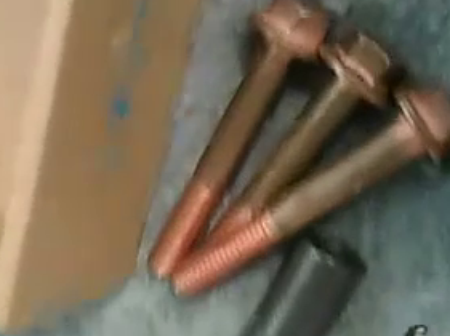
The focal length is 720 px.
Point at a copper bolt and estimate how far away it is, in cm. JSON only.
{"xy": [292, 28], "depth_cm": 15.6}
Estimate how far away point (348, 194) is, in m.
0.160
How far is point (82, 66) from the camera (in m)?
0.143
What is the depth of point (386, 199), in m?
0.170
